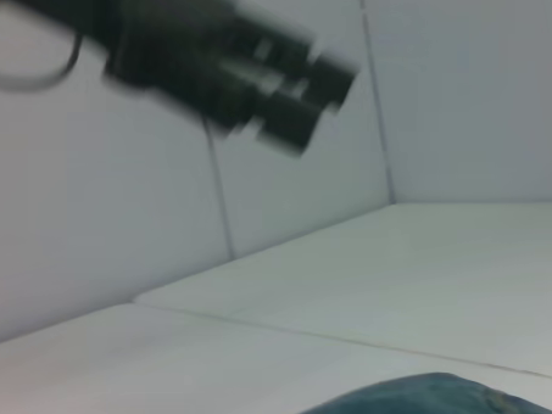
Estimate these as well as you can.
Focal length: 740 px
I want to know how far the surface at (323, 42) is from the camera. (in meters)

about 1.15 m

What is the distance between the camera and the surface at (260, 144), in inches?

about 43 in

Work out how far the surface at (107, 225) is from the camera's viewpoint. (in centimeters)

about 94 cm

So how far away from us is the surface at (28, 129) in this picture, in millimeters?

about 875 mm

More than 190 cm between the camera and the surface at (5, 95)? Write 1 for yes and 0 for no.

0

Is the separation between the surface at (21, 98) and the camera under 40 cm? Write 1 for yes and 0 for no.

0

